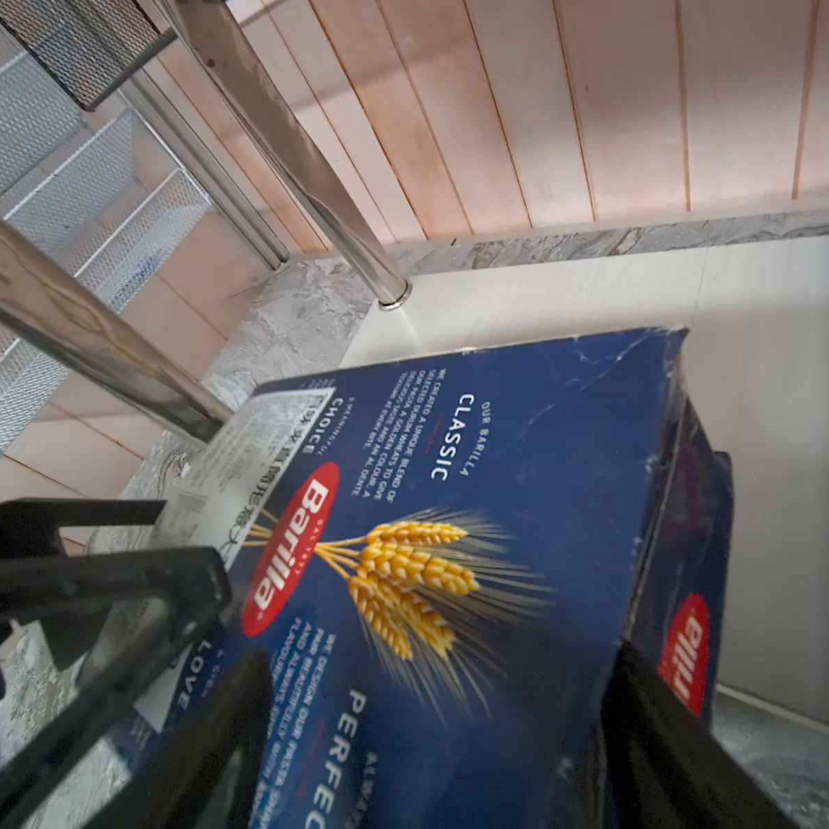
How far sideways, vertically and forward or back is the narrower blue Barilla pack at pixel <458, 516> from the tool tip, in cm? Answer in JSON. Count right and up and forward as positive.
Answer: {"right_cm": 0.6, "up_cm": 1.6, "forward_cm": 2.7}
